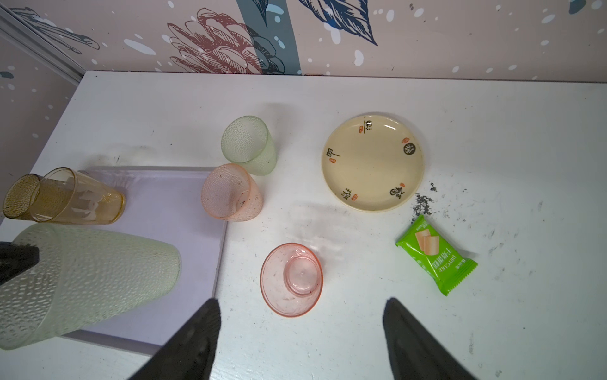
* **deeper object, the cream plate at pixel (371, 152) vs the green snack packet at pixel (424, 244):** the cream plate
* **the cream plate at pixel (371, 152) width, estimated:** 14.9cm
